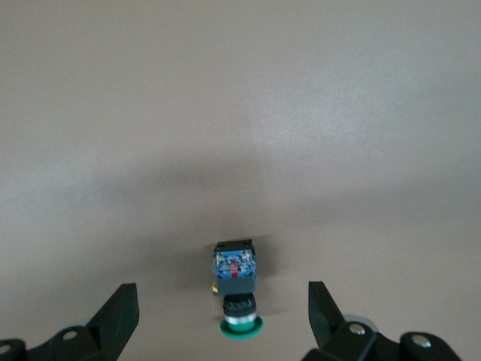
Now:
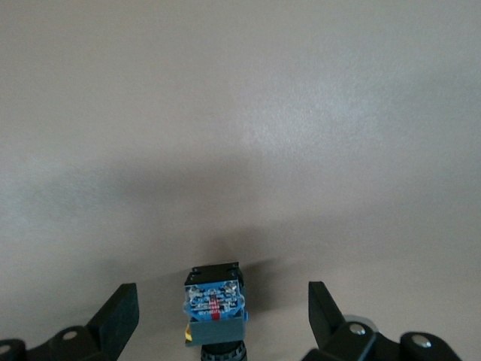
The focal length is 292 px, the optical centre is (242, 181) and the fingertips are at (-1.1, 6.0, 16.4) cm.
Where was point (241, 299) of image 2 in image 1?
[253, 264]
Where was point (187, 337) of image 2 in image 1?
[214, 289]
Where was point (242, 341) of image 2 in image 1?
[252, 293]
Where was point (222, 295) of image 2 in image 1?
[239, 260]
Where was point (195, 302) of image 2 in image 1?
[220, 264]
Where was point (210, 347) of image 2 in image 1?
[230, 297]
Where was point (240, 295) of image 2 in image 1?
[252, 261]
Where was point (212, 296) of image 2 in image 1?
[232, 261]
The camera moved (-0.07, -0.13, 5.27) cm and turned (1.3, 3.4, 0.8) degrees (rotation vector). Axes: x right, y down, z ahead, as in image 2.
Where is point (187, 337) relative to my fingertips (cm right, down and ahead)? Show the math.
Match in image 1: (214, 289)
Lens distortion: small
Without the rotation = (214, 289) rotated by (-1.3, -3.4, -0.8) degrees = (198, 298)
Disparity in y = 298 - 337 = -39 px
Pixels from centre = 298 - 181 = 117 px
Depth = (focal length × move down - pixels from centre × move ahead) / disparity = (292 × (-0.13) - 117 × 5.27) / (-39) = (-37.96 - 616.59) / (-39) = -654.55 / (-39) = 16.8 cm
Right of the camera = (x - centre x) × depth / focal length = (187 - 242) × 16.8 / 292 = -3.2 cm
Down from the camera = (y - centre y) × depth / focal length = (337 - 181) × 16.8 / 292 = 9.0 cm
Offset = (right, down, depth) - fingertips = (-3.2, 9.0, 16.8) - (-1.1, 6.0, 16.4) = (-2.1, 3.0, 0.4) cm
Between the fingers? no
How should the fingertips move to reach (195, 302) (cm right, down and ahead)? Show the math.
Match in image 1: (220, 264)
Lens distortion: small
Without the rotation = (220, 264) rotated by (-1.3, -3.4, -0.8) degrees = (203, 272)
Disparity in y = 272 - 302 = -30 px
Pixels from centre = 272 - 181 = 91 px
Depth = (focal length × move down - pixels from centre × move ahead) / disparity = (292 × (-0.13) - 91 × 5.27) / (-30) = (-37.96 - 479.57) / (-30) = -517.53 / (-30) = 17.3 cm
Right of the camera = (x - centre x) × depth / focal length = (195 - 242) × 17.3 / 292 = -2.8 cm
Down from the camera = (y - centre y) × depth / focal length = (302 - 181) × 17.3 / 292 = 7.2 cm
Offset = (right, down, depth) - fingertips = (-2.8, 7.2, 17.3) - (-1.1, 6.0, 16.4) = (-1.7, 1.2, 0.9) cm
Between the fingers? maybe
